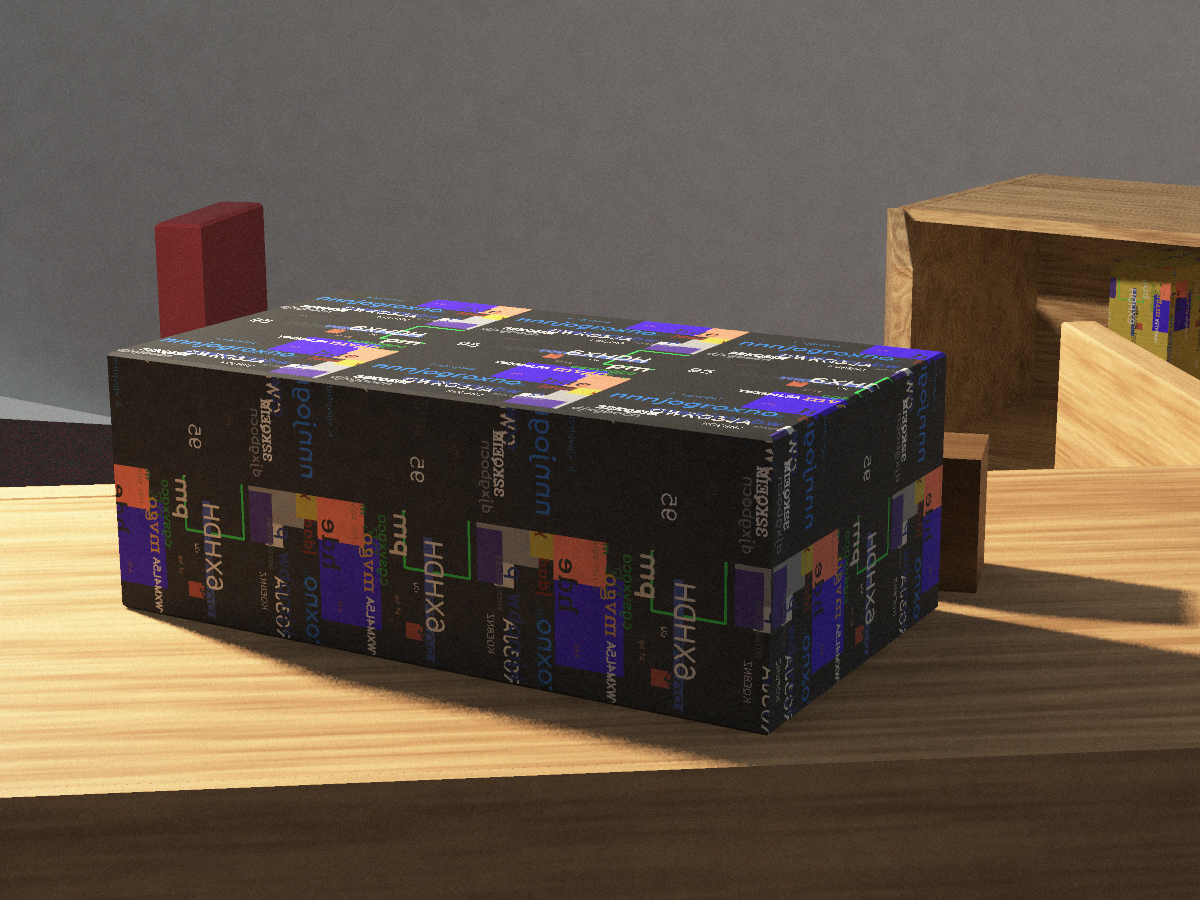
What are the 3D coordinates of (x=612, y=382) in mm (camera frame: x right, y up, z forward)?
(3, 15, 477)

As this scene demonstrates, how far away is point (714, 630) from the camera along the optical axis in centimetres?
44.5

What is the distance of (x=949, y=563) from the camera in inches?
20.98

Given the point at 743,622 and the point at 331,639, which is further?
the point at 331,639

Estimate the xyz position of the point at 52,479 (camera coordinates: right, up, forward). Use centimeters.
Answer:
(-131.5, -7.1, 532.2)

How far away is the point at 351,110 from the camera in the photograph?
5.212 meters

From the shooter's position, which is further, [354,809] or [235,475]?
[235,475]

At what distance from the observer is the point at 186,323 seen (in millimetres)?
2448

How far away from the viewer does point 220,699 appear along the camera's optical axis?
46.7 centimetres

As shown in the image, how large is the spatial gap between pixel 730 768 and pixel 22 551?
0.227m

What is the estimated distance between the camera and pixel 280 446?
49.1 centimetres

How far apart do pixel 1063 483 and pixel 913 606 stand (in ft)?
0.457

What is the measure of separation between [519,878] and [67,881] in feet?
0.283

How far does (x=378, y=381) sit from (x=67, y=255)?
5.621m

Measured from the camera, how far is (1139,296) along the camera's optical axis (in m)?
1.978

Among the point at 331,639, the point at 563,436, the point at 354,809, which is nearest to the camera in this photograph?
the point at 354,809

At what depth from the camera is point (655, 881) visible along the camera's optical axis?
43.4cm
